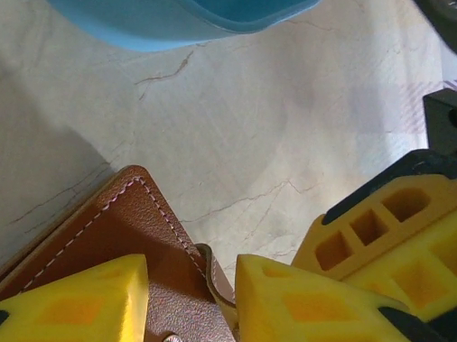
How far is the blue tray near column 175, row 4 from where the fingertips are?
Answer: 2.6 in.
